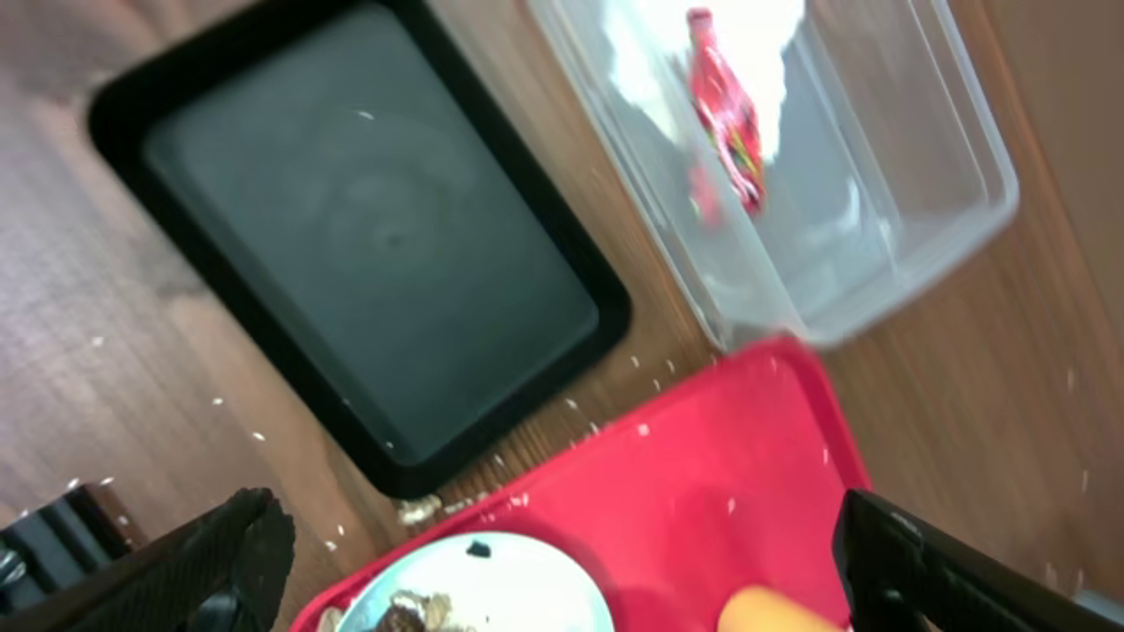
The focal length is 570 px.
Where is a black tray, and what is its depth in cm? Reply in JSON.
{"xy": [309, 143], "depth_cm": 33.7}
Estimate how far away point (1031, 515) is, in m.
0.496
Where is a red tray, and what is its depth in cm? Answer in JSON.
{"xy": [689, 502], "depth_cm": 40.6}
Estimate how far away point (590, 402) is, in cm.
38.8
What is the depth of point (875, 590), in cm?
8.4
